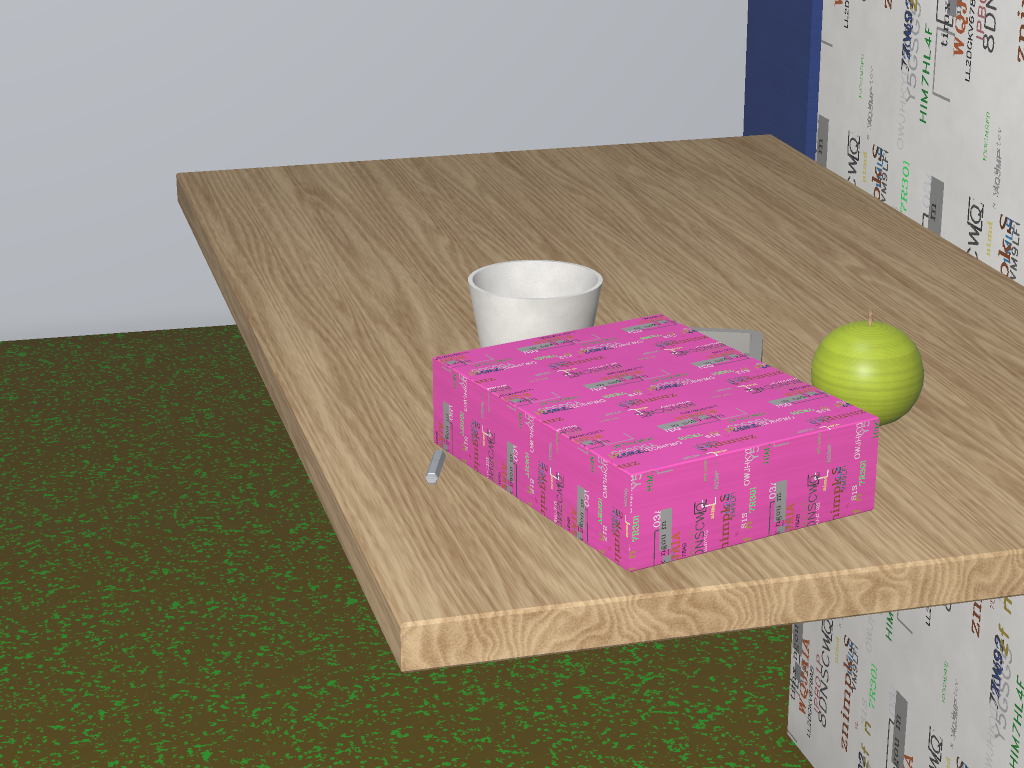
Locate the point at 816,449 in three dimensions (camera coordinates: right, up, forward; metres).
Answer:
(0.177, -0.038, 1.244)

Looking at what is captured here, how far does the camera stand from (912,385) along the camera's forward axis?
1384 millimetres

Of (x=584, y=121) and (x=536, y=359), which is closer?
(x=536, y=359)

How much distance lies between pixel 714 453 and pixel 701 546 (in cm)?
5.5

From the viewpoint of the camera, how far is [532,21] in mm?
3814

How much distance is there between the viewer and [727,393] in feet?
4.27

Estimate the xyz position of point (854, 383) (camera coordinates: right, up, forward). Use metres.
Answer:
(0.220, 0.000, 1.377)

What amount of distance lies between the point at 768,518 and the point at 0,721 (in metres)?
1.49

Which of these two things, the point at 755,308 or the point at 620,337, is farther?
the point at 755,308

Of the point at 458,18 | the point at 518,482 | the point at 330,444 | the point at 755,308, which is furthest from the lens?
the point at 458,18

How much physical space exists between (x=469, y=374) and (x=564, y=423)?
0.337 ft

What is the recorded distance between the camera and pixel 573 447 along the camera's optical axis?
1.23m

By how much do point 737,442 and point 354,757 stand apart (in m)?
1.29

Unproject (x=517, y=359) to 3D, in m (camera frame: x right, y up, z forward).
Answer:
(0.003, 0.016, 1.359)

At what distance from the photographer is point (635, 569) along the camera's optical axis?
1201 mm

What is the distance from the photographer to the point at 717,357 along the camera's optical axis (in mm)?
1363

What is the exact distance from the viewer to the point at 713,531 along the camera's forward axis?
122.2 centimetres

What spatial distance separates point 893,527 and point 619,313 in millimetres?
431

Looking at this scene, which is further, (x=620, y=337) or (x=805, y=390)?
(x=620, y=337)

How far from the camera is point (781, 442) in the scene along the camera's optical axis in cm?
122.8

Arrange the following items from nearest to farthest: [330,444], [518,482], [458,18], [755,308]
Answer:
[518,482] < [330,444] < [755,308] < [458,18]

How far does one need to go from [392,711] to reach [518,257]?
895mm

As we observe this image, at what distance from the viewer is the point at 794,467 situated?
123.9cm
